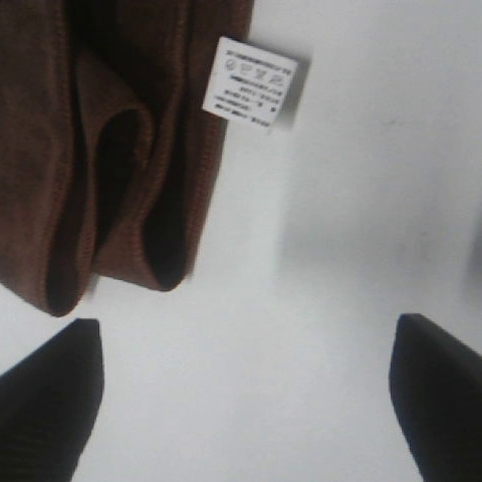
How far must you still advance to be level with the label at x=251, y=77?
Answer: 8.1 centimetres
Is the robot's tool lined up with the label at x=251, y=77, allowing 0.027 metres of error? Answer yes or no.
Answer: no
